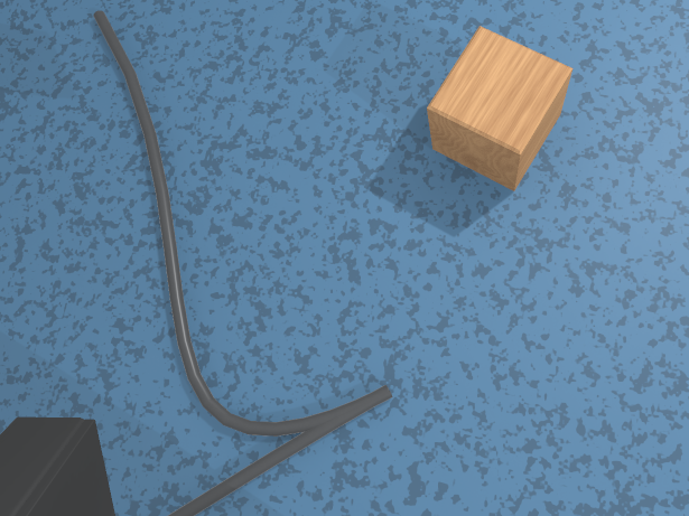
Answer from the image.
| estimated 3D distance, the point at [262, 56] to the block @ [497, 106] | 126 millimetres |
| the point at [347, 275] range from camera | 280 millimetres |
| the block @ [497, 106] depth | 244 millimetres |
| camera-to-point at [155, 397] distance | 282 millimetres |
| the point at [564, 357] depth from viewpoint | 254 millimetres |
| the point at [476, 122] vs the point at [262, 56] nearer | the point at [476, 122] |
